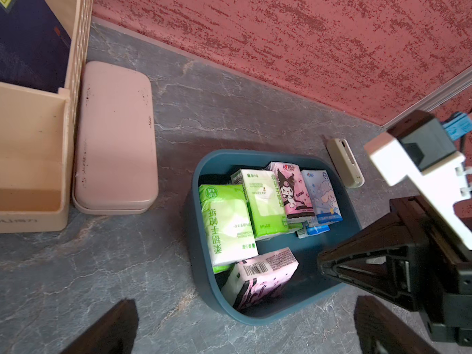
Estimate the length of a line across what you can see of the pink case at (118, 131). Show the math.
True size ≈ 16.4 cm
Opposite edges: (113, 214), (123, 67)
Size in pixels = sqrt((123 - 113)^2 + (214 - 67)^2) = 147 px
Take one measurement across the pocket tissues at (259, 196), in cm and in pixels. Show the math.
True size ≈ 7.4 cm
Opposite edges: (249, 169), (275, 234)
Size in pixels = sqrt((275 - 249)^2 + (234 - 169)^2) = 70 px
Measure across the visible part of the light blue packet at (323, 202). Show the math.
True size ≈ 7.5 cm
Opposite edges: (313, 169), (330, 223)
Size in pixels = sqrt((330 - 313)^2 + (223 - 169)^2) = 57 px
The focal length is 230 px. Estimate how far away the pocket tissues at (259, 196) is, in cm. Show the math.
Distance from the camera = focal length * true size / size in pixels = 230 * 7.4 / 70 = 24.3 cm
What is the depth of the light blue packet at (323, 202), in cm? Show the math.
Distance from the camera = focal length * true size / size in pixels = 230 * 7.5 / 57 = 30.3 cm
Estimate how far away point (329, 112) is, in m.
0.585
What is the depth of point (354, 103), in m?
0.668
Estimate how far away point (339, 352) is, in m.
0.301
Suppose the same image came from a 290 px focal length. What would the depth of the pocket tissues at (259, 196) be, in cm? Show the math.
Distance from the camera = focal length * true size / size in pixels = 290 * 7.4 / 70 = 30.7 cm
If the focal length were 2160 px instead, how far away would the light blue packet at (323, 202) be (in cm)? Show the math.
Distance from the camera = focal length * true size / size in pixels = 2160 * 7.5 / 57 = 284.2 cm
